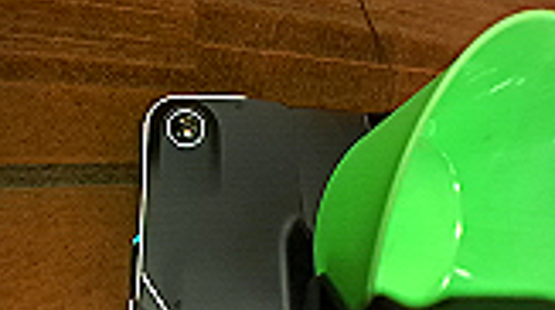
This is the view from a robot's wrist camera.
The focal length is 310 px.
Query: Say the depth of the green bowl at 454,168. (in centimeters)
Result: The depth is 17 cm.
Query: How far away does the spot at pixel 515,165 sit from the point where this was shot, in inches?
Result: Roughly 6 in from the viewpoint.
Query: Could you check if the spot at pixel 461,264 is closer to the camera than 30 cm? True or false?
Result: True.
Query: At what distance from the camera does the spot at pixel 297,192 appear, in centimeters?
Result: The camera is 48 cm from the spot at pixel 297,192.
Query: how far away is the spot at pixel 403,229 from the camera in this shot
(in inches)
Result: Maybe 7 in.
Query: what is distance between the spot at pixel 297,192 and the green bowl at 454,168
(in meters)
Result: That's roughly 0.31 m.
